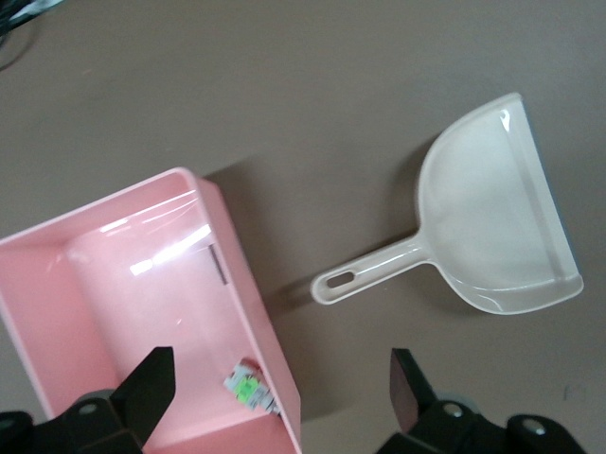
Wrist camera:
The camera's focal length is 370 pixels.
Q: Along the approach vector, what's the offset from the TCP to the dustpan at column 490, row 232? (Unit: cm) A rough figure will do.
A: 26
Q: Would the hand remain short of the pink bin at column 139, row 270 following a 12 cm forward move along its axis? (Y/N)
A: Y
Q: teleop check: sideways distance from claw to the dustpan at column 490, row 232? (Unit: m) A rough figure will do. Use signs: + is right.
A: +0.22
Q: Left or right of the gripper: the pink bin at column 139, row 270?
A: left
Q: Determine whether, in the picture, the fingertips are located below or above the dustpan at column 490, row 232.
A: below
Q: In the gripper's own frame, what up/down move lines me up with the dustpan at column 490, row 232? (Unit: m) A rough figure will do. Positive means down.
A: -0.04
